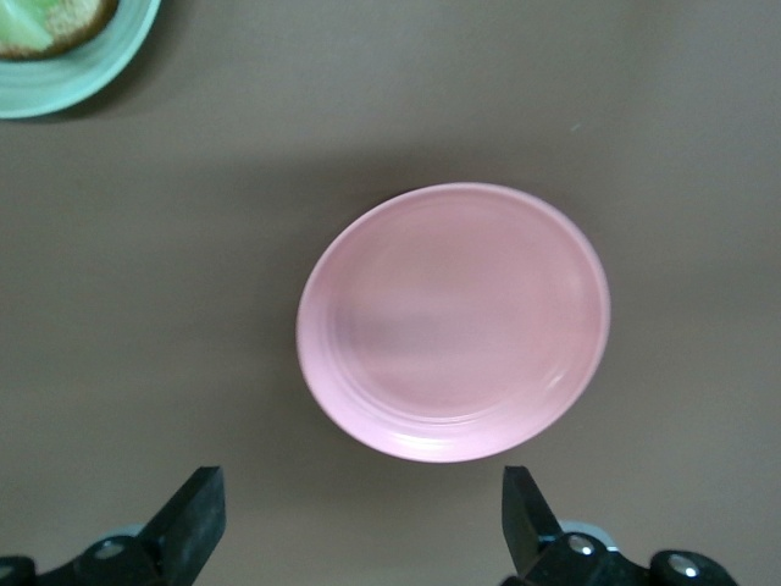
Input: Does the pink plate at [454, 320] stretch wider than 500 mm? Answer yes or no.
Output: no
